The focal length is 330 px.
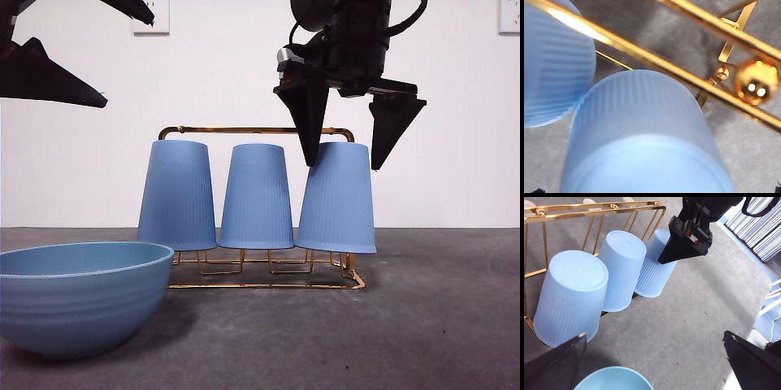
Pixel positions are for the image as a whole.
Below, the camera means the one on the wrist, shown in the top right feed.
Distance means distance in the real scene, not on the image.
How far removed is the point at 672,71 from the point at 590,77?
0.05m

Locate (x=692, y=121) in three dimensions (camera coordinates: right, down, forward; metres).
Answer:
(0.014, 0.009, 0.119)

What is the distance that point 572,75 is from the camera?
0.523ft

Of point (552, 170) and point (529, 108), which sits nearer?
point (529, 108)

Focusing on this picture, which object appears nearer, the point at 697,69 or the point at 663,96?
the point at 663,96

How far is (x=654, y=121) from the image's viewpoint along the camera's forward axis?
0.352 feet

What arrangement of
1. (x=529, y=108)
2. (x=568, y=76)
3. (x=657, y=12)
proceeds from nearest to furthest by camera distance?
(x=529, y=108)
(x=568, y=76)
(x=657, y=12)

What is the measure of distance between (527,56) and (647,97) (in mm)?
44

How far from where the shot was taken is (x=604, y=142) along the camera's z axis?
0.10m

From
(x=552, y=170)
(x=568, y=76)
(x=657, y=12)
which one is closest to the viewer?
(x=568, y=76)

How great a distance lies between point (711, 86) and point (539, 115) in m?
0.08

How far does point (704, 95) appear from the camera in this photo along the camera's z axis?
235 millimetres

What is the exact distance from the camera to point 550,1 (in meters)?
0.14

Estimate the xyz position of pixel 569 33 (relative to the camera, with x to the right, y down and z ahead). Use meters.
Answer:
(-0.038, -0.029, 0.157)

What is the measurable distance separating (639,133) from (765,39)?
0.524 feet

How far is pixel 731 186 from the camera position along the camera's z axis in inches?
4.06

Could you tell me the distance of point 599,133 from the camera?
4.21 inches

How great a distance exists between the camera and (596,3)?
9.01 inches

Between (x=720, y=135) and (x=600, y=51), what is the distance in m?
0.10

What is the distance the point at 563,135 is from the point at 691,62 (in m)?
0.11

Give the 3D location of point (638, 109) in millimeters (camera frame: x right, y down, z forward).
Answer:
(-5, 5, 117)

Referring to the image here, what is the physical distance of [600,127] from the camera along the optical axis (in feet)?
0.36

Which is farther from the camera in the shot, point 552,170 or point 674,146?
point 552,170
